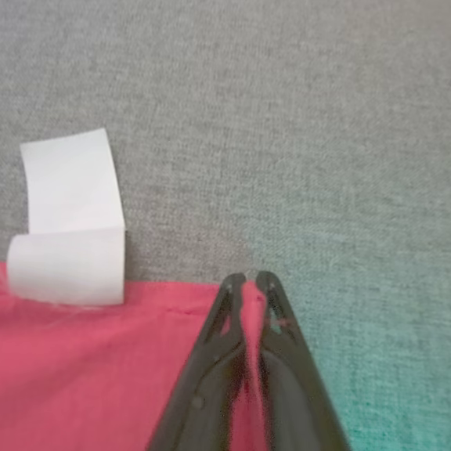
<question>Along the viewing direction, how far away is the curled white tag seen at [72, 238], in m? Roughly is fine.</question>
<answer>0.10</answer>
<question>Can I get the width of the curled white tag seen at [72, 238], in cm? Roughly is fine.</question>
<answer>3</answer>
